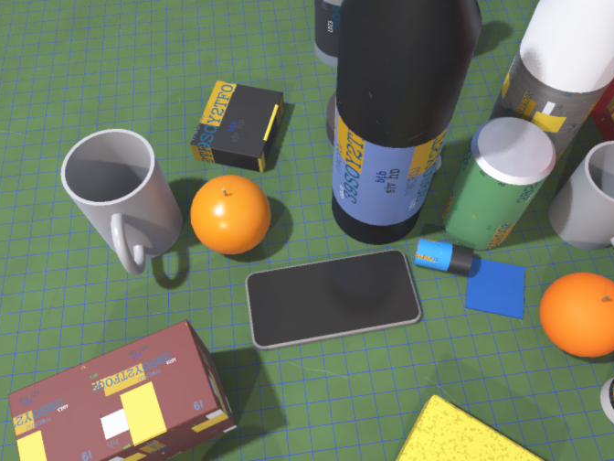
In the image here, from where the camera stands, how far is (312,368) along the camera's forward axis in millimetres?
463

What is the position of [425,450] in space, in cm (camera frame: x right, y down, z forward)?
(8.7, 16.1, 39.3)

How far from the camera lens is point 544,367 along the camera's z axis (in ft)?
1.505

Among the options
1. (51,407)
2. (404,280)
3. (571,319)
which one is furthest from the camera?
(404,280)

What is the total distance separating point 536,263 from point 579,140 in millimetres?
162

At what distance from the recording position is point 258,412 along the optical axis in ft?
1.466

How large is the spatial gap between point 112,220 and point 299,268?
167 mm

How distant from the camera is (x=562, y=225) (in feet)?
1.658

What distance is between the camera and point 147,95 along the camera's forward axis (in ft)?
2.000

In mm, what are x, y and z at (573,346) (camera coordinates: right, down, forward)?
(215, 93, 428)

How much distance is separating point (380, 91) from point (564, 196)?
0.257m

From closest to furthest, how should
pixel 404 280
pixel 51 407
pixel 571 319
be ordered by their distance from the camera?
pixel 51 407
pixel 571 319
pixel 404 280

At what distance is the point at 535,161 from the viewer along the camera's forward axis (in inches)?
16.20

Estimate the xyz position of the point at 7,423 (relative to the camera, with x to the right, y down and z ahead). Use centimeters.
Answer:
(-24.6, 15.8, 44.7)

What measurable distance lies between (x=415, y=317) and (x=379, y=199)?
0.370ft

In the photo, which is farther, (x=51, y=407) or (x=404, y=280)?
(x=404, y=280)

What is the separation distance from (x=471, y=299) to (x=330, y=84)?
0.949 ft

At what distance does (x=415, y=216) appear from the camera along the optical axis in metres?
0.495

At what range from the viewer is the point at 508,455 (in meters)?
0.390

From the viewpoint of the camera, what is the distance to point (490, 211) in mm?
447

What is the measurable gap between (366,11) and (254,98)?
0.277 m
